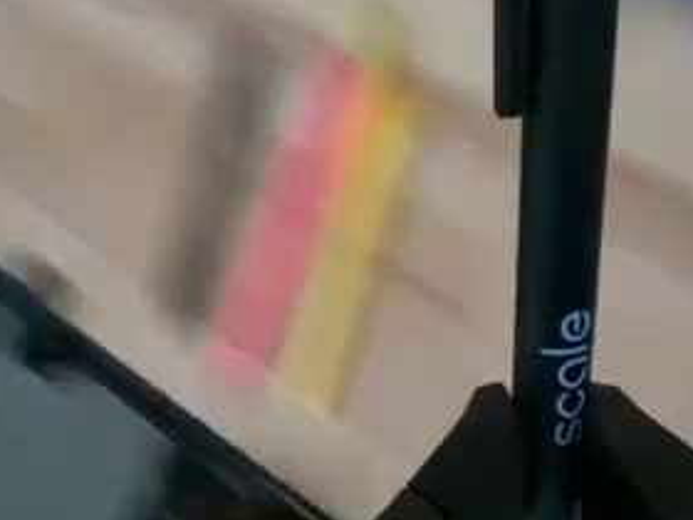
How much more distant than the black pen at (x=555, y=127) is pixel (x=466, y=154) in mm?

about 195 millimeters

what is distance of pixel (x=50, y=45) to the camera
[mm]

about 396 millimeters

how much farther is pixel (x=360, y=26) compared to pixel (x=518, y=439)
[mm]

about 209 millimeters

